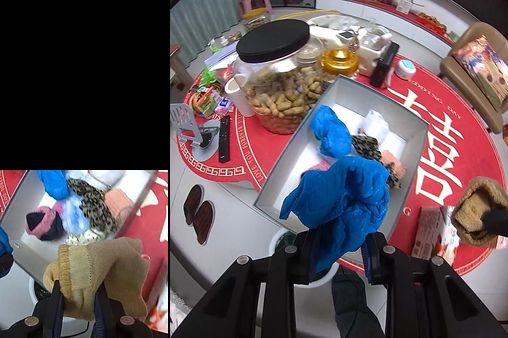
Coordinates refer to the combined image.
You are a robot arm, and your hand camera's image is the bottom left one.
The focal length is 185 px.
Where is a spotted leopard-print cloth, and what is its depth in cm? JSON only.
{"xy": [94, 206], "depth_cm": 29.2}
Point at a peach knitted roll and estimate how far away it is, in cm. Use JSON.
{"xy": [118, 204], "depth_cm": 31.0}
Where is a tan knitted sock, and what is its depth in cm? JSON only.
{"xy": [97, 272], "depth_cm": 10.8}
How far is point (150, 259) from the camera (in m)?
0.341
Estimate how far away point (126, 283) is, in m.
0.127
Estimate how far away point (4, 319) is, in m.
1.004
